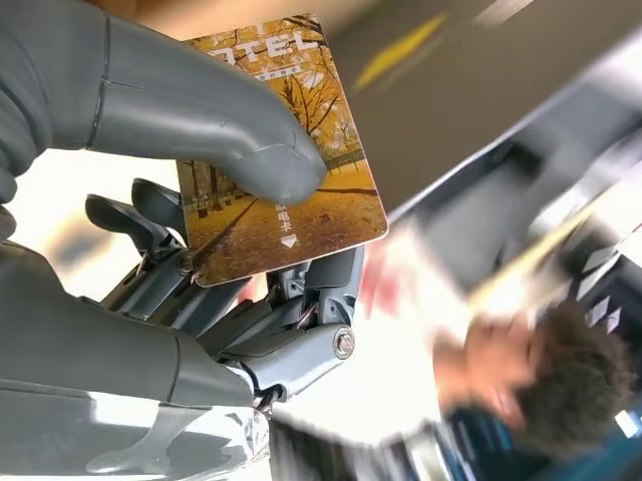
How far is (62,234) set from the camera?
1.509 ft

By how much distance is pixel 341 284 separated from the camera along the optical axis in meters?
0.136

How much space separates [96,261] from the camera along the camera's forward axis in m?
0.516

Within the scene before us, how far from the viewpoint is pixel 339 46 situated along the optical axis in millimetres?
425

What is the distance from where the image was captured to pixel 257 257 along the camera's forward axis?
0.126 meters

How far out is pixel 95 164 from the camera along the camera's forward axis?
42.7cm
